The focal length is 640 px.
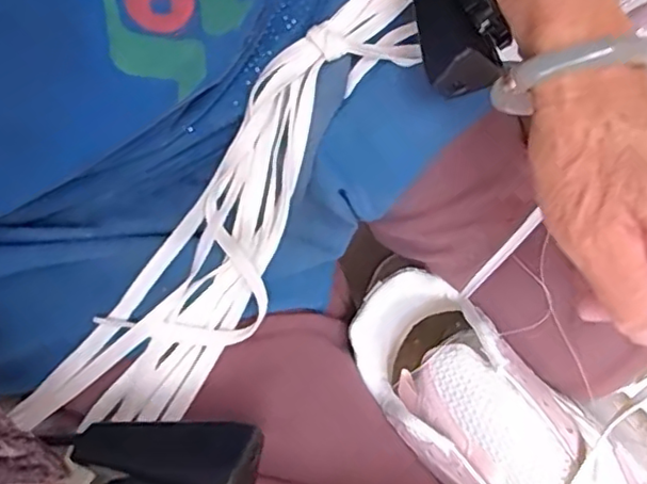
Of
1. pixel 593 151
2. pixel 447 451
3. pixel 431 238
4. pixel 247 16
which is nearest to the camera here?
pixel 593 151

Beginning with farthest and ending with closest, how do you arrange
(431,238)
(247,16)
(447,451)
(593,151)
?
(431,238)
(447,451)
(247,16)
(593,151)

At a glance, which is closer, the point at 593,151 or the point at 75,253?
the point at 593,151

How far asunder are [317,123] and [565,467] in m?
0.219

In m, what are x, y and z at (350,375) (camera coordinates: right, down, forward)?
(0.018, 0.075, 0.380)

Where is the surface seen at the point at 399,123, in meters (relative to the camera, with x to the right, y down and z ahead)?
(0.043, -0.067, 0.350)

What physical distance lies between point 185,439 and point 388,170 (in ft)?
0.549

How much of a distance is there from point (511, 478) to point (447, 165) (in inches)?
6.47

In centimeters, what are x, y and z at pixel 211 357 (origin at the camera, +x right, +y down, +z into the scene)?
(-5.2, 5.6, 34.5)

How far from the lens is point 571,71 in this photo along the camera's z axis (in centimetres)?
19.9

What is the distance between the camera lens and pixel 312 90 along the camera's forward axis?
345 mm

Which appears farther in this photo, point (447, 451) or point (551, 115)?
point (447, 451)

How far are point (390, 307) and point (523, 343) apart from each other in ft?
0.272

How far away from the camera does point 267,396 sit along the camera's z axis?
34.5 cm

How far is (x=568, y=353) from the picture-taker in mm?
322

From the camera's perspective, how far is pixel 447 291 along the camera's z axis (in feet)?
1.266

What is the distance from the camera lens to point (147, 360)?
0.344 m

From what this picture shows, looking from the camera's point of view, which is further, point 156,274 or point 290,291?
point 290,291

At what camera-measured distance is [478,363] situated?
34.0 cm

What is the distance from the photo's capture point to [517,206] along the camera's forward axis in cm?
32.6

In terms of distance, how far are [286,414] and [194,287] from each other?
0.261 ft

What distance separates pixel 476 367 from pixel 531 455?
1.99 inches

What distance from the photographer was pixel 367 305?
0.386 metres
